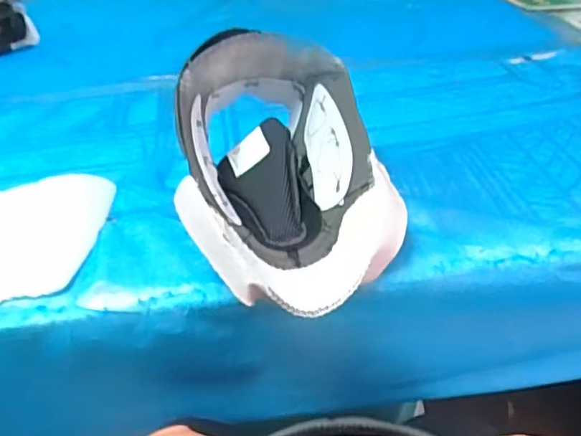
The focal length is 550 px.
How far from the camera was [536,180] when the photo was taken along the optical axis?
1.858ft

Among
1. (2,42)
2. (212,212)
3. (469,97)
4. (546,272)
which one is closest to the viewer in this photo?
(212,212)

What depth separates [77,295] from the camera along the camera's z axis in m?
0.464

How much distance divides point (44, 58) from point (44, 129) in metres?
0.347

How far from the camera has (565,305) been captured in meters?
0.526

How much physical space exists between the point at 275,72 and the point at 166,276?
238mm

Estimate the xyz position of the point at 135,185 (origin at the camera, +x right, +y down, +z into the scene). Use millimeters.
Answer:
(-172, -36, 614)

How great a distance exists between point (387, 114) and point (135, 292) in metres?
0.404

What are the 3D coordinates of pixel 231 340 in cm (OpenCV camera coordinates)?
(-5.2, 10.7, 48.2)

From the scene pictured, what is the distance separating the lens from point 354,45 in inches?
37.13

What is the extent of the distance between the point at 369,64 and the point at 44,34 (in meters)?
0.686

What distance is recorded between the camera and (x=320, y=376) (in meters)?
0.546

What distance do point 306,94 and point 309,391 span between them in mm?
305

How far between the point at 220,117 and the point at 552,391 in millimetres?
1003

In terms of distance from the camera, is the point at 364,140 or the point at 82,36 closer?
the point at 364,140

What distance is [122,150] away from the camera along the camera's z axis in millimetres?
687

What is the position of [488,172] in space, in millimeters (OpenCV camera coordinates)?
(208, -48, 581)

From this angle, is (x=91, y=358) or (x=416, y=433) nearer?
(x=416, y=433)

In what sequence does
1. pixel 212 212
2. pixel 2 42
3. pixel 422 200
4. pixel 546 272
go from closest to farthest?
pixel 212 212
pixel 546 272
pixel 422 200
pixel 2 42

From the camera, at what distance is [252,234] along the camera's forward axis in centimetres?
45.9

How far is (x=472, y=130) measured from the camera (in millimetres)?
664

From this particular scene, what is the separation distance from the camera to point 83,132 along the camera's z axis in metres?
0.735

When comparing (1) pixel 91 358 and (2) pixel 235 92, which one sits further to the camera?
(2) pixel 235 92
